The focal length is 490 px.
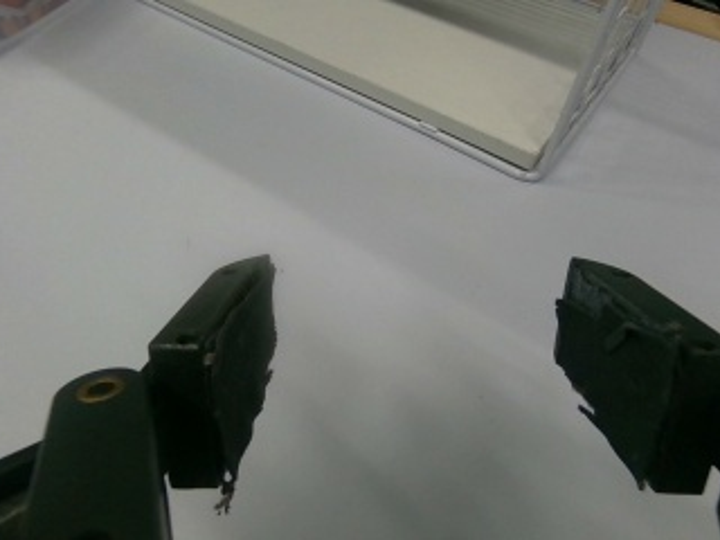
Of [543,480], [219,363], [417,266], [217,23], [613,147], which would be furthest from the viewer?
[217,23]

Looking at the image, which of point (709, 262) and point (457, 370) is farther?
point (709, 262)

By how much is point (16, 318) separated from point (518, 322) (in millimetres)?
184

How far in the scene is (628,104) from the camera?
26.9cm

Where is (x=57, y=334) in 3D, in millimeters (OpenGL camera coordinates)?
(-107, -23, -174)

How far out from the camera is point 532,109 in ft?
0.79

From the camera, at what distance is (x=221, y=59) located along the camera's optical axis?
28.1 cm

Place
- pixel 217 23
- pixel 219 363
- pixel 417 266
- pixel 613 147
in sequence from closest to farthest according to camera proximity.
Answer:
1. pixel 219 363
2. pixel 417 266
3. pixel 613 147
4. pixel 217 23

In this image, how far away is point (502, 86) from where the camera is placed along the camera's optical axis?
0.829 ft

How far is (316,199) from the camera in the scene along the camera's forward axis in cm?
21.8

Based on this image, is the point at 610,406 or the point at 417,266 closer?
the point at 610,406

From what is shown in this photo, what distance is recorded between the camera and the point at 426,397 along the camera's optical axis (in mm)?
165

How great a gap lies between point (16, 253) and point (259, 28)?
177mm

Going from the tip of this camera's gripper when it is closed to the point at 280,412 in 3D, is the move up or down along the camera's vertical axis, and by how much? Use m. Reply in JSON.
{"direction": "down", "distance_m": 0.040}

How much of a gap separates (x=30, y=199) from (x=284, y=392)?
0.14m

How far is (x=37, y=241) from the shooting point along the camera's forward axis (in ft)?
0.65

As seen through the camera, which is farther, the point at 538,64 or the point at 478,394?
the point at 538,64

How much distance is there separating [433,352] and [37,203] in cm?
17.8

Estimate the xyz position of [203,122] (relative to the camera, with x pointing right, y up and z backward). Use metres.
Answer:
(-0.079, 0.074, -0.247)

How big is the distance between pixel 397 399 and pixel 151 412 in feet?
0.36

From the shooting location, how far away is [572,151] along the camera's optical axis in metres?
0.24

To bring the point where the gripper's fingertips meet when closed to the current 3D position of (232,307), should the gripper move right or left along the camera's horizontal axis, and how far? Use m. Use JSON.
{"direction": "left", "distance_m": 0.031}

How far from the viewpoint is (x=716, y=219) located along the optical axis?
0.22m

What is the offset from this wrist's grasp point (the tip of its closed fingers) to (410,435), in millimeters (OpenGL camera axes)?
(6, -47, -44)

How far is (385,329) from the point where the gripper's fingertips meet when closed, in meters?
0.07

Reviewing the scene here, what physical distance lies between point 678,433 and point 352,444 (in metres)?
0.10

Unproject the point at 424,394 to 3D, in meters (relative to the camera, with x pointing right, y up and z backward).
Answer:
(0.022, -0.042, -0.165)
